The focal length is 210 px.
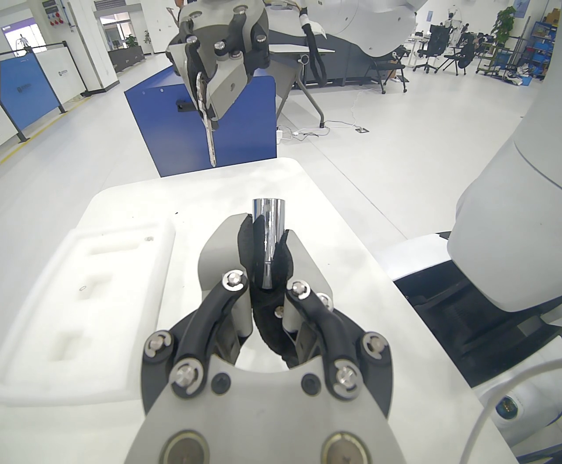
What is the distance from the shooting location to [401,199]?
1517 mm

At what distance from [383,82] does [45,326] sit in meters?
5.371

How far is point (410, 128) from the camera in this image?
2444 millimetres

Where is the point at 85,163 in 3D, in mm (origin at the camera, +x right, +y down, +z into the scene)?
(-1945, -775, 2126)

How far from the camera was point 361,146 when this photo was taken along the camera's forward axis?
2.134m

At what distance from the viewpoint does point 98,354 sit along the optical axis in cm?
24.9

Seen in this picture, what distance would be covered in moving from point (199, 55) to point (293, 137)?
8.043 feet

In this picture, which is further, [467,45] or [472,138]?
[467,45]

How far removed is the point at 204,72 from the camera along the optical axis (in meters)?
0.145

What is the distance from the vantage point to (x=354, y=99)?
3311 millimetres

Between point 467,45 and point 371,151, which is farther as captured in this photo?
point 467,45

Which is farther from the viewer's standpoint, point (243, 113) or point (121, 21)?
point (121, 21)

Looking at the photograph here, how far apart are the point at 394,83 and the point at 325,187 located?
165.82 inches

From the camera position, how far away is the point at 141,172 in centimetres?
191.3

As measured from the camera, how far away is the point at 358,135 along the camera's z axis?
91.67 inches

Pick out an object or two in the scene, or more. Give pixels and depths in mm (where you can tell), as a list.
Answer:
- lock (268, 233): 117 mm
- key (207, 128)

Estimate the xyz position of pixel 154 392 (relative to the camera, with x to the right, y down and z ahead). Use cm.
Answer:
(-3.5, 4.7, 6.1)

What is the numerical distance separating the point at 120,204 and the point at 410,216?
62.84 inches
